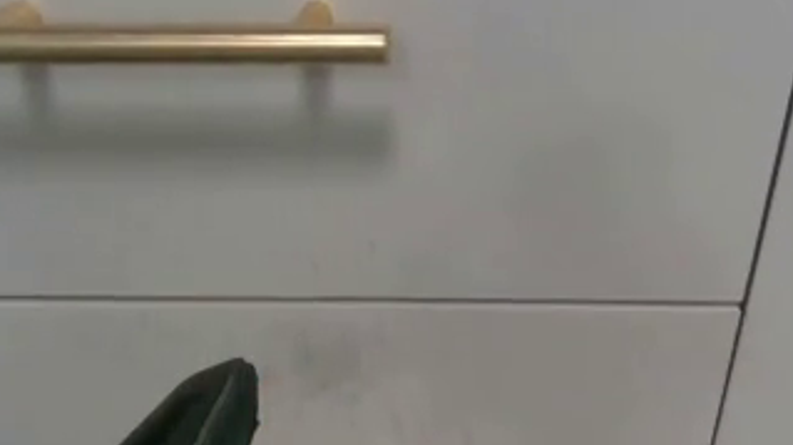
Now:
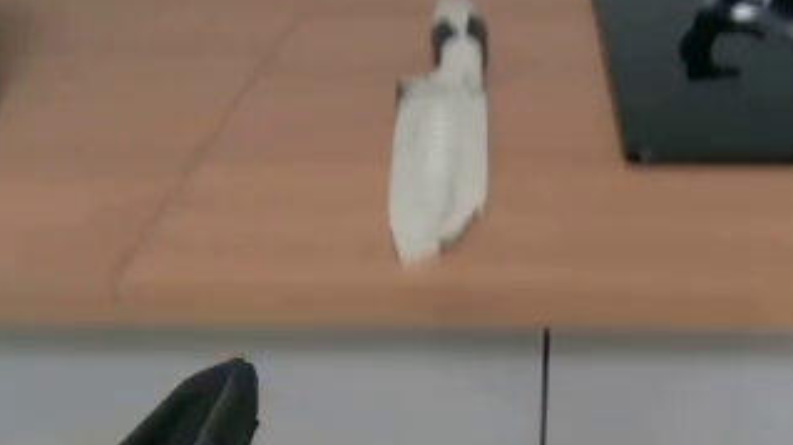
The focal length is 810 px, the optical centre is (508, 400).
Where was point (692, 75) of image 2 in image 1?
out of view
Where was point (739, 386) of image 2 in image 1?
out of view
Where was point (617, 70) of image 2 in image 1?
out of view
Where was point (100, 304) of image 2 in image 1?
out of view
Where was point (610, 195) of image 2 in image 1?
out of view
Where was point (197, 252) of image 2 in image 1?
out of view
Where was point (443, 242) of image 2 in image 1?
out of view
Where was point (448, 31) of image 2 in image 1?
out of view
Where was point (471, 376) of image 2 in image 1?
out of view
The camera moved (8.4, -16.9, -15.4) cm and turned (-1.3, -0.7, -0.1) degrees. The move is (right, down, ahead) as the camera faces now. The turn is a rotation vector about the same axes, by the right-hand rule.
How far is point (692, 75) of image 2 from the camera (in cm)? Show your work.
In image 1: out of view, so can't triangulate
Estimated depth ≈ 42.7 cm
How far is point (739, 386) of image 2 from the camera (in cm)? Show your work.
In image 1: out of view, so can't triangulate
Estimated depth ≈ 34.7 cm
